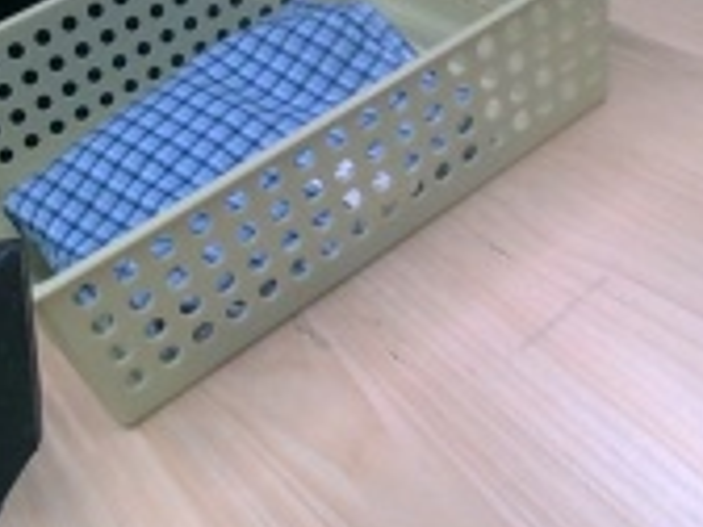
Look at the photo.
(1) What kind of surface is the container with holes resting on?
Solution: A light wood-grain surface
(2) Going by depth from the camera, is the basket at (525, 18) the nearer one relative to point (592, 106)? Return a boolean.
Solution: true
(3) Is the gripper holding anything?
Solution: Nothing that can be seen
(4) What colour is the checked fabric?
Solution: Blue with dark lines
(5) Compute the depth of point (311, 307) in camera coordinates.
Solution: 0.377 metres
